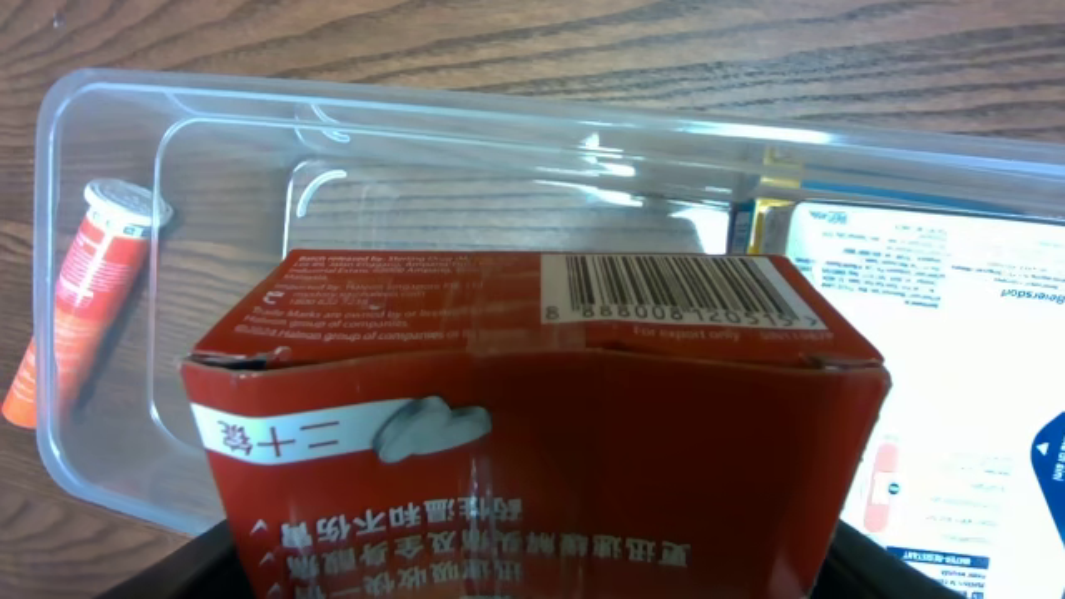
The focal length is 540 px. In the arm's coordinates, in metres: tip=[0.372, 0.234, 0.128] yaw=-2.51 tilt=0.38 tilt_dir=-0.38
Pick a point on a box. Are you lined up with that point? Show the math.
Box: at (505, 425)
Spot straight below the gripper: (596, 344)
Error right in the image: about 0.005 m (as if seen from straight overhead; perspective puts the point's pixel left of the landing spot)
Error up in the image: about 0.026 m (as if seen from straight overhead; perspective puts the point's pixel below the landing spot)
Image right, in the arm's axes = (cos(yaw), sin(yaw)) = (cos(-2.51), sin(-2.51)) = (-0.807, -0.590)
Image up, in the arm's axes = (-sin(yaw), cos(yaw)) = (0.590, -0.807)
Move = error right * image right + error up * image up = 0.005 * (-0.807, -0.590) + 0.026 * (0.590, -0.807) = (0.011, -0.024) m
New position = tip + move = (0.372, 0.234) + (0.011, -0.024) = (0.383, 0.210) m
Length of the move = sqrt(0.011^2 + (-0.024)^2) = 0.026 m
Lined up (within 0.02 m)? 0.026 >= 0.02, so no
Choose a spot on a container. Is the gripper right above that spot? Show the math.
Container: at (290, 165)
Spot straight below the gripper: (596, 344)
Error right in the image: about -0.145 m
Error up in the image: about 0.079 m
Image right, in the arm's axes = (cos(yaw), sin(yaw)) = (cos(-2.51), sin(-2.51)) = (-0.807, -0.590)
Image up, in the arm's axes = (-sin(yaw), cos(yaw)) = (0.590, -0.807)
Move = error right * image right + error up * image up = -0.145 * (-0.807, -0.590) + 0.079 * (0.590, -0.807) = (0.164, 0.022) m
New position = tip + move = (0.372, 0.234) + (0.164, 0.022) = (0.536, 0.256) m
Length of the move = sqrt(0.164^2 + 0.022^2) = 0.165 m
Lined up (within 0.02 m)? 0.165 >= 0.02, so no
